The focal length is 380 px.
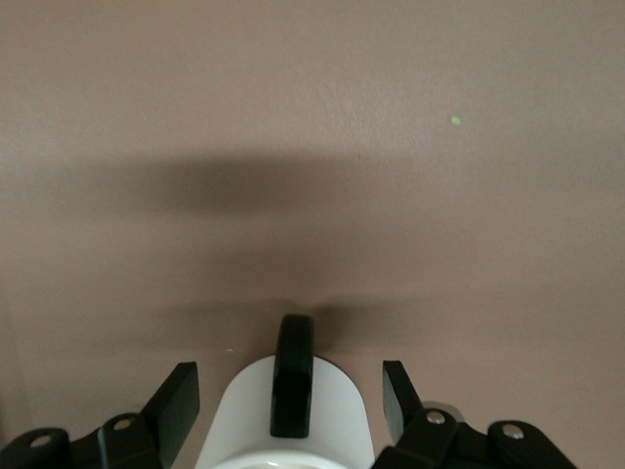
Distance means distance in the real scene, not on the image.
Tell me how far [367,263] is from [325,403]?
7.6 cm

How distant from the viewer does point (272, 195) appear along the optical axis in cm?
20.5

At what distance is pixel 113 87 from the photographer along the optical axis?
0.634 ft

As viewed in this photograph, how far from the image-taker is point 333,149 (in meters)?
0.20

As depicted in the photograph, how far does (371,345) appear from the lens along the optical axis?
222 mm

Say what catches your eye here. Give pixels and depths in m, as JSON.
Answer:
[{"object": "mug", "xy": [244, 420], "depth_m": 0.172}]

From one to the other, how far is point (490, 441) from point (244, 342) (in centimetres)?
15.3

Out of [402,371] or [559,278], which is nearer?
[402,371]

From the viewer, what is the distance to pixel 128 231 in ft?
0.69

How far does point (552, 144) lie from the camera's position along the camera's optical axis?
0.20m

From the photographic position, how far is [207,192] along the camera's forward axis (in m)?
0.20

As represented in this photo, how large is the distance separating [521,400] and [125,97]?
285mm

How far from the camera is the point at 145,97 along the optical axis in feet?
0.64

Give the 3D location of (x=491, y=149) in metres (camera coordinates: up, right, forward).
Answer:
(0.046, 0.093, 0.197)

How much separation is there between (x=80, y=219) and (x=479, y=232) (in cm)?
22.1

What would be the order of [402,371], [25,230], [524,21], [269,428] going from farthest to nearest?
[25,230] → [524,21] → [269,428] → [402,371]

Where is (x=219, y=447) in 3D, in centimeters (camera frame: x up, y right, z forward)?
(-9.1, -4.1, 16.2)

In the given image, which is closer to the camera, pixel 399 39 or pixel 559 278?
pixel 399 39
